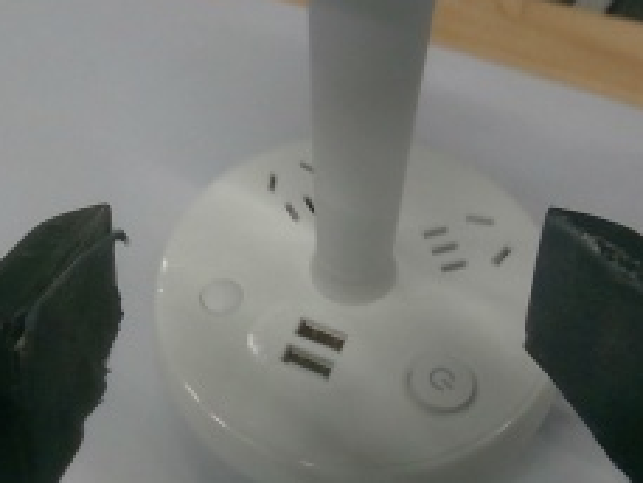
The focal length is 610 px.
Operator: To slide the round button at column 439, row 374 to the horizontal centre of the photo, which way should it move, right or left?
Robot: left
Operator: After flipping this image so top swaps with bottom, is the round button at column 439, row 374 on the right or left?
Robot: right
